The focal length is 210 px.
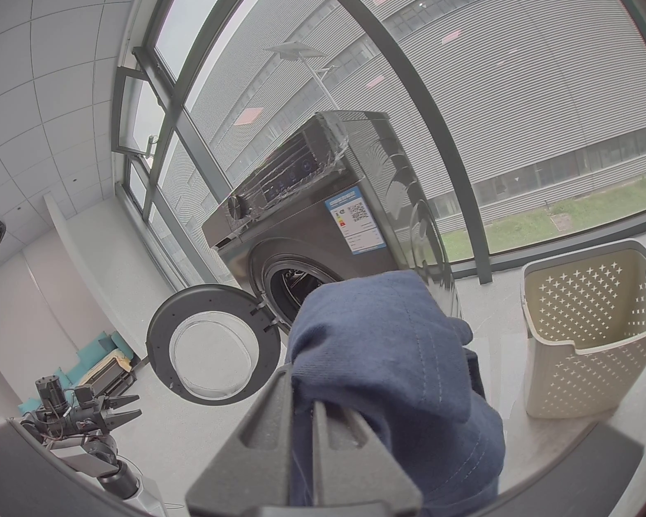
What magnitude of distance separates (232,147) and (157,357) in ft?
4.764

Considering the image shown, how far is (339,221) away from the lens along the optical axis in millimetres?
365

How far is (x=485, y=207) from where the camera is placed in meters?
0.853

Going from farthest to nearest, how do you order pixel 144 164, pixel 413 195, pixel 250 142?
pixel 144 164
pixel 250 142
pixel 413 195

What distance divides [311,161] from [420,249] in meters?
0.290

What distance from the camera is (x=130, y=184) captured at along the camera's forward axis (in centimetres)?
283.7

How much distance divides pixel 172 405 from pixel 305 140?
6.267 feet

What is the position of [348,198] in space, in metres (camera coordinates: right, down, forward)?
(0.041, -0.095, 0.334)

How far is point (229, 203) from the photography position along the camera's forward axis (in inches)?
18.77

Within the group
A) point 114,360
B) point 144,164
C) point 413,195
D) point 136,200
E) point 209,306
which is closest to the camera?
point 413,195

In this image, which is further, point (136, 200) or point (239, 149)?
point (136, 200)

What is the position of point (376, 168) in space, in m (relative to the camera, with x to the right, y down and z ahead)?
(0.099, -0.161, 0.366)

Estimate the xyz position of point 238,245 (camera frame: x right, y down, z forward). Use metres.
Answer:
(-0.243, -0.038, 0.583)

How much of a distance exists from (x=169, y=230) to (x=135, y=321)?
1.686 metres

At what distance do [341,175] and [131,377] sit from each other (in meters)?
3.308

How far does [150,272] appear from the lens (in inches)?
122.53

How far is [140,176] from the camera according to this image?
7.286 ft

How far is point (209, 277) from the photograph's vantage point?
279.3cm

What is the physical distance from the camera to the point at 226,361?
24.25 inches

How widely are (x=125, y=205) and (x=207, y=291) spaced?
412.1 cm

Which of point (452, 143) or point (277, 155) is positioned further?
point (452, 143)

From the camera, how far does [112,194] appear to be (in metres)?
2.799

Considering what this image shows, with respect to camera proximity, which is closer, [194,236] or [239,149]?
[239,149]
